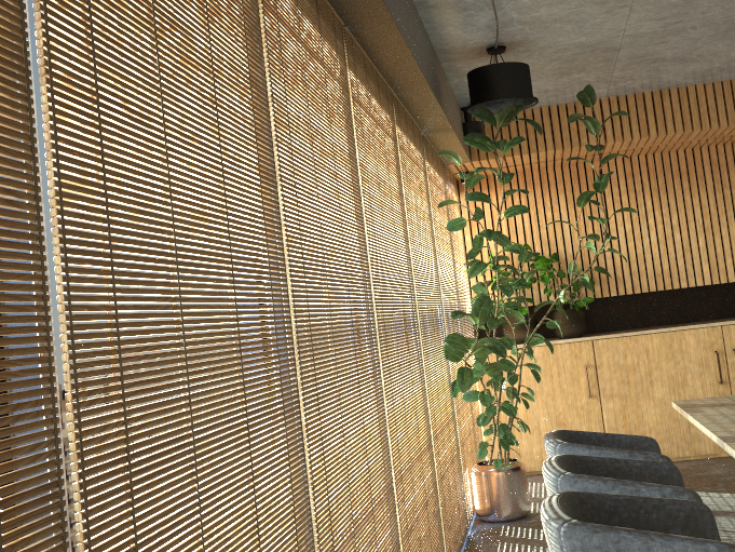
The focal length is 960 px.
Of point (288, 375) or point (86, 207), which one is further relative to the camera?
point (288, 375)

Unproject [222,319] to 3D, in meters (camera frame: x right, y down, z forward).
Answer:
(-0.36, 0.11, 2.41)

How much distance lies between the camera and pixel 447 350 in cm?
711

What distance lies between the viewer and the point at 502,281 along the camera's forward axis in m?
8.48

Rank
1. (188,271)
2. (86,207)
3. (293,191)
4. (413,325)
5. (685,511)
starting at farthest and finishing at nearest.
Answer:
1. (413,325)
2. (685,511)
3. (293,191)
4. (188,271)
5. (86,207)

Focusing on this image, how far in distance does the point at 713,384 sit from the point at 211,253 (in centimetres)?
774

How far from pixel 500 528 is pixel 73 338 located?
20.0ft

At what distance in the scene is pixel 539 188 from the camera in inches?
395

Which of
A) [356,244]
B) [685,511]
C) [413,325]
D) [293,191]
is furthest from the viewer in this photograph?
[413,325]

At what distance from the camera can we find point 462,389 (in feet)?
22.9

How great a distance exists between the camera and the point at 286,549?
2.71 meters

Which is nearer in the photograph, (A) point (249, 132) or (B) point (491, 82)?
(A) point (249, 132)

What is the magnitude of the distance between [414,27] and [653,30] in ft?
7.20

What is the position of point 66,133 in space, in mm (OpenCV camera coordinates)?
(-532, -253, 1714)

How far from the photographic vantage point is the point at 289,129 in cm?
329

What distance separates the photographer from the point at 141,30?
210 cm

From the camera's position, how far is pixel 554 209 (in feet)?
32.8

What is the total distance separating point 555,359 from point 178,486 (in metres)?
7.68

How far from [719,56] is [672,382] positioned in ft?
10.5

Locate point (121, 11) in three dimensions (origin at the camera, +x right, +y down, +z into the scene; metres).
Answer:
(-0.51, -0.55, 2.01)

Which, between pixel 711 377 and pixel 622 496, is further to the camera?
pixel 711 377

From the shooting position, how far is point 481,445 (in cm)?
775

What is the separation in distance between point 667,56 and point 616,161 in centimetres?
245
